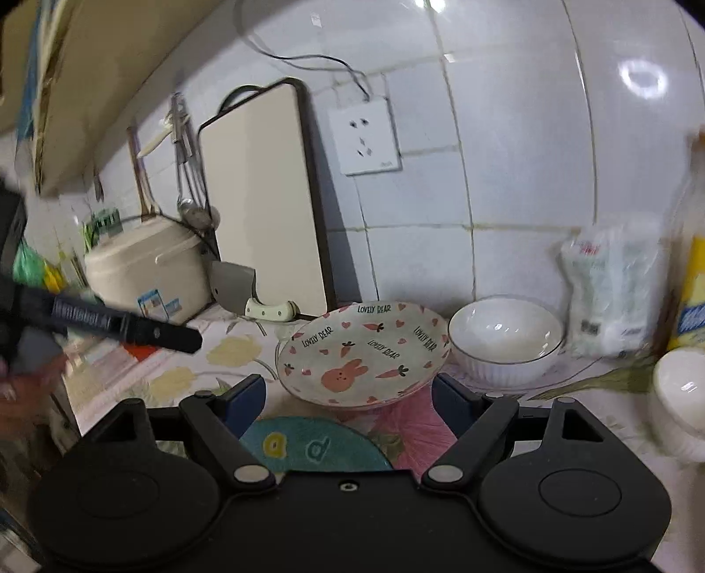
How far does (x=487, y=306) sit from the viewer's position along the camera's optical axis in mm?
343

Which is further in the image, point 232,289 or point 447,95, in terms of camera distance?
point 232,289

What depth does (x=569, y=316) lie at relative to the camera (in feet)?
1.03

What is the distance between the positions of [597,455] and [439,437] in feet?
0.77

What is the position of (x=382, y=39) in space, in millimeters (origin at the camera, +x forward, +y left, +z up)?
(292, -41, 314)

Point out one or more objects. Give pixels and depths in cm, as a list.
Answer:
- bunny plate (366,352): 40.0 cm

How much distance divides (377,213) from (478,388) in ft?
0.85

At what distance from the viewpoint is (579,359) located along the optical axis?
29.4 cm

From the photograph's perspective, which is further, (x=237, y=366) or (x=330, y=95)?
(x=237, y=366)

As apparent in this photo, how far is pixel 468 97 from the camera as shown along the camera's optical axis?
11.18 inches

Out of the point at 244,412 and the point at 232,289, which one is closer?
the point at 244,412

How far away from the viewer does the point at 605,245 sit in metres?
0.25

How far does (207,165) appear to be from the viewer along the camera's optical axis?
21.16 inches

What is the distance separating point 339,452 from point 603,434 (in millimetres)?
212

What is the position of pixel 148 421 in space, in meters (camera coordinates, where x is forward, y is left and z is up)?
(0.073, 0.053, -0.031)

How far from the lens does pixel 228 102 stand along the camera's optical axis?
461mm

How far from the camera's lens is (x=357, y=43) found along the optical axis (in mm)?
310

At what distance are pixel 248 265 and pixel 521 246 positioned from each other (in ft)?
1.45
